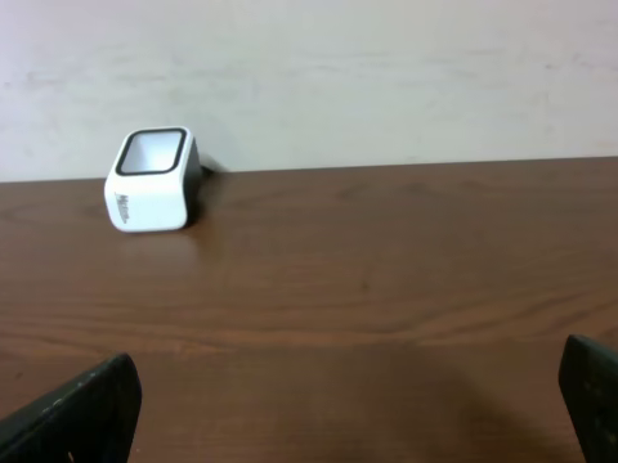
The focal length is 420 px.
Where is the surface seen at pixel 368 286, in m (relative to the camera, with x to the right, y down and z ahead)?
(0.055, 0.050, 0.377)

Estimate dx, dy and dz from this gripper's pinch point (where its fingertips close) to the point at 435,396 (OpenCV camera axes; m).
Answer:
(0.078, 0.076, 0.178)

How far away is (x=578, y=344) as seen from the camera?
8.6cm

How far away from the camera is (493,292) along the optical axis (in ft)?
1.158

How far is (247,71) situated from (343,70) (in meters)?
0.123

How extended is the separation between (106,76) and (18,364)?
1.267 ft

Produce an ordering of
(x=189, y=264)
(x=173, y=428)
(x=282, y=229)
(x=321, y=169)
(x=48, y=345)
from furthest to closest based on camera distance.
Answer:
1. (x=321, y=169)
2. (x=282, y=229)
3. (x=189, y=264)
4. (x=48, y=345)
5. (x=173, y=428)

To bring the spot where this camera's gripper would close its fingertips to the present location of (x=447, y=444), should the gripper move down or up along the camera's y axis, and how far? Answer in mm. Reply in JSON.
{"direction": "down", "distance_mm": 94}

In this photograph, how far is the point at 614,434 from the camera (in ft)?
0.253

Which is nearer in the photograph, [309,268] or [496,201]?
[309,268]

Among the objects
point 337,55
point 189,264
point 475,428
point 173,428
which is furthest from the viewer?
point 337,55

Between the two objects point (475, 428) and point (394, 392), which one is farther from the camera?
point (394, 392)

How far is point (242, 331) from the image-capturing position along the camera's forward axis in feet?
1.127

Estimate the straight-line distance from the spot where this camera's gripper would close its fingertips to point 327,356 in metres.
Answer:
0.224

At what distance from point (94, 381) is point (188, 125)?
0.550 metres

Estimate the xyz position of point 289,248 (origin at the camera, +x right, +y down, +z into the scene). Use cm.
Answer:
(-2.0, 1.8, 44.0)

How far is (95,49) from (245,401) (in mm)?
493

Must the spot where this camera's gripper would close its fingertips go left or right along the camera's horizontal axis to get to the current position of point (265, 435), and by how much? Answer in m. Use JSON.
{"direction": "left", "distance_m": 0.033}

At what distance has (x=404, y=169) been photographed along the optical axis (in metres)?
0.584

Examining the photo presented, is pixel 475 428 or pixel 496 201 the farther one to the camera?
pixel 496 201

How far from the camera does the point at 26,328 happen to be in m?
0.370

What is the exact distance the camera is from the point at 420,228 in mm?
453

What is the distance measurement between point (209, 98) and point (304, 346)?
0.384 m

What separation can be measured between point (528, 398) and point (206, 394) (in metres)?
0.217

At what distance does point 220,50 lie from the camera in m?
0.535

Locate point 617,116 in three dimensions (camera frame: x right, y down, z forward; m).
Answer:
(0.414, -0.155, 0.527)

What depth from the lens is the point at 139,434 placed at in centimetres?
27.3
